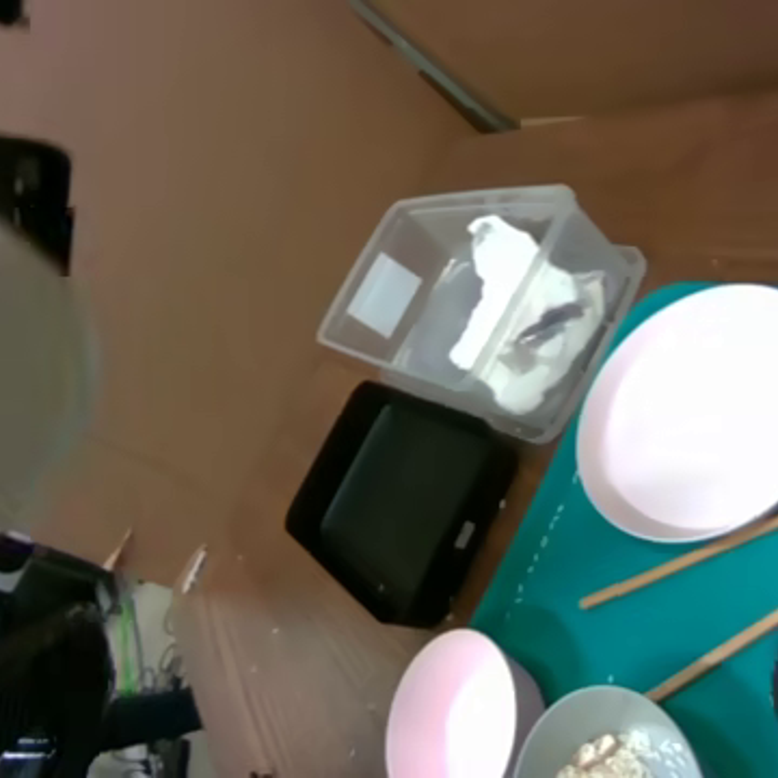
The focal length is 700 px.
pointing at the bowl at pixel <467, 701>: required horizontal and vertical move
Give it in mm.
right: 18 millimetres; down: 331 millimetres
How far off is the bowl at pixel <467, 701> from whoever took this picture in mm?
487 millimetres
